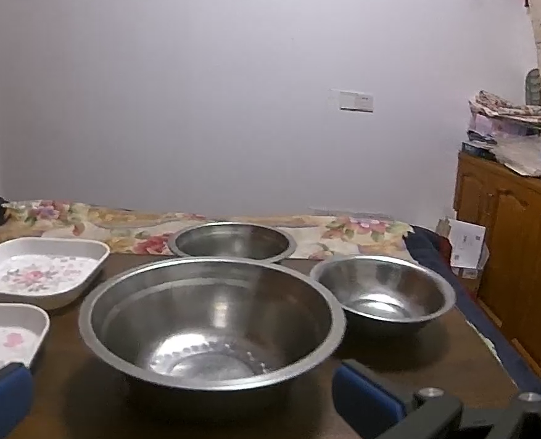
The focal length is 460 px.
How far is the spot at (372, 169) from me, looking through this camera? Roughly 7.2 feet.
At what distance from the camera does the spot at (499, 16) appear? Its depth is about 6.5 feet.
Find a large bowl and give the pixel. (211, 325)
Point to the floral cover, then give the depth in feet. (120, 218), 4.8 feet
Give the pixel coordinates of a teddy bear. I don't see a teddy bear.
